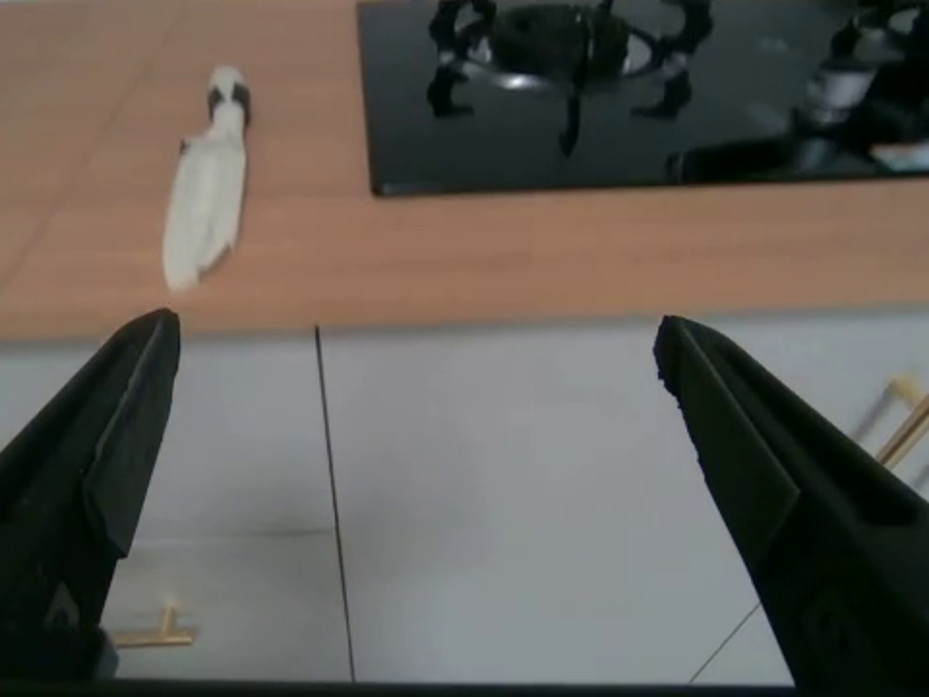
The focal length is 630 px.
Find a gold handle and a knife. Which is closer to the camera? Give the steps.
Gold handle: pixel (167, 637), depth: about 60.4 cm
Knife: pixel (209, 182), depth: about 34.0 cm
Compare the depths: 34.0 < 60.4
Closer to the camera: knife
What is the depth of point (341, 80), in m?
0.44
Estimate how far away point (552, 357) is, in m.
0.35
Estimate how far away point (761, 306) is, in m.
0.31
